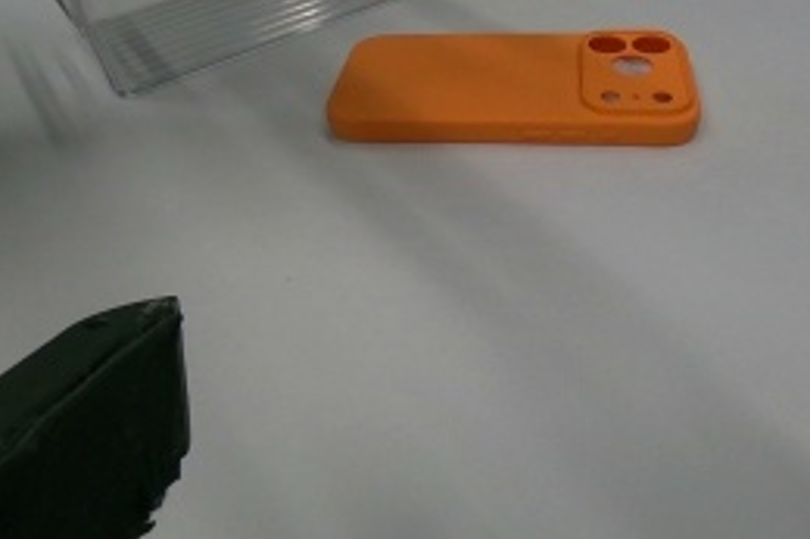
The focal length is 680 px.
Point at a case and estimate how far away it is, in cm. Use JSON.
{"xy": [512, 88], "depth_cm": 28.3}
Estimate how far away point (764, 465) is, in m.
0.172
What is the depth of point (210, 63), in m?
0.350
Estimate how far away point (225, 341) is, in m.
0.217
